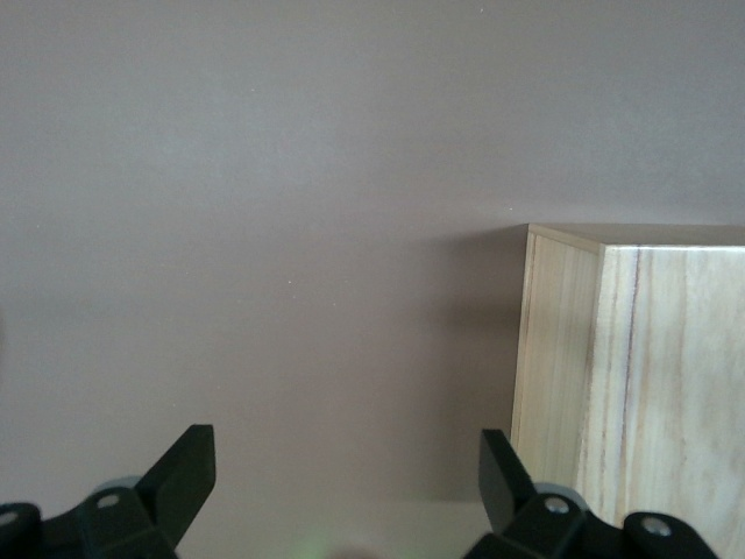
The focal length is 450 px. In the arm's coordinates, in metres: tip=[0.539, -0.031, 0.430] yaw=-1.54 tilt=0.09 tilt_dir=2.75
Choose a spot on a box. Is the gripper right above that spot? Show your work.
Box: pixel (630, 384)
Going straight down, the gripper lands at: (380, 275)
Error right in the image ≈ 0.222 m
Error up in the image ≈ -0.067 m
Image right, in the arm's axes = (cos(yaw), sin(yaw)) = (cos(-1.54), sin(-1.54)) = (0.031, -1.000)
Image up, in the arm's axes = (-sin(yaw), cos(yaw)) = (1.000, 0.031)
Move = error right · image right + error up · image up = 0.222 · (0.031, -1.000) + (-0.067) · (1.000, 0.031) = (-0.060, -0.224) m
New position = tip + move = (0.539, -0.031) + (-0.060, -0.224) = (0.479, -0.255) m
Length of the move = √((-0.060)² + (-0.224)²) = 0.232 m
Lined up (within 0.02 m)? 0.232 ≥ 0.02, so no
